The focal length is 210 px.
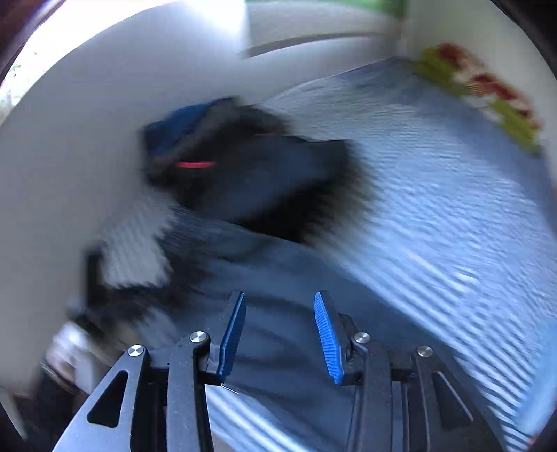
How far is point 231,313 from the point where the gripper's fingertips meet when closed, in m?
0.043

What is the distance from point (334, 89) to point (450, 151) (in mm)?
413

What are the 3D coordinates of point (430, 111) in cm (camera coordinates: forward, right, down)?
(51.3, 53.1, -45.4)

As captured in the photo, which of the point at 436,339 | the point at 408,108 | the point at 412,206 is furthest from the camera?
the point at 408,108

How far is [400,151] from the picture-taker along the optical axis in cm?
39.8

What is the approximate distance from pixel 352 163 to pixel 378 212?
0.395 ft

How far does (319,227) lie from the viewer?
0.330 metres

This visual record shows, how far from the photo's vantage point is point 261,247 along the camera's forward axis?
310 mm

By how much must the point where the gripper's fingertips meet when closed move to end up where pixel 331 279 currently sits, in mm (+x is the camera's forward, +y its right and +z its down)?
(157, 70, 18)

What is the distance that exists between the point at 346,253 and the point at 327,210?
7.9 centimetres

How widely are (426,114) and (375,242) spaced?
571 mm

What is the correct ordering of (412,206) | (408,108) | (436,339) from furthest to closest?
(408,108) → (412,206) → (436,339)

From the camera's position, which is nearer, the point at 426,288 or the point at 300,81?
the point at 426,288

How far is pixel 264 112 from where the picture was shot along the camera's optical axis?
46.6 cm

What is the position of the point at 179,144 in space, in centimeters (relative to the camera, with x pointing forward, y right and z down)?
(37.5, -20.3, -19.6)

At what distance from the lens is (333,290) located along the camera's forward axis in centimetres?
27.8

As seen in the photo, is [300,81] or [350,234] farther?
[300,81]

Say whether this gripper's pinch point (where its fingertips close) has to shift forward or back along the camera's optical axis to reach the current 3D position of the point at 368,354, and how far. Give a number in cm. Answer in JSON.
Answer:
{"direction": "back", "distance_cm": 6.5}

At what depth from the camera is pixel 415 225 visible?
1.033ft

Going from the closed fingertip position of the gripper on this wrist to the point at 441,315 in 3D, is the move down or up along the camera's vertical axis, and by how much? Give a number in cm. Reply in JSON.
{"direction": "down", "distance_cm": 7.8}

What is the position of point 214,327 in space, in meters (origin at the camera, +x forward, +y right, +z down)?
(0.083, -0.027, 0.037)

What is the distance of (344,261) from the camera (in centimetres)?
30.1

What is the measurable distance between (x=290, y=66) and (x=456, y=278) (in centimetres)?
94.1

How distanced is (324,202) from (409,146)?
29.0 cm

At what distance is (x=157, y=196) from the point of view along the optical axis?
1.315 feet

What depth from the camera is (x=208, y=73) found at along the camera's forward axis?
51.6 cm

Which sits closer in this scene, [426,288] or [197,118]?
[426,288]
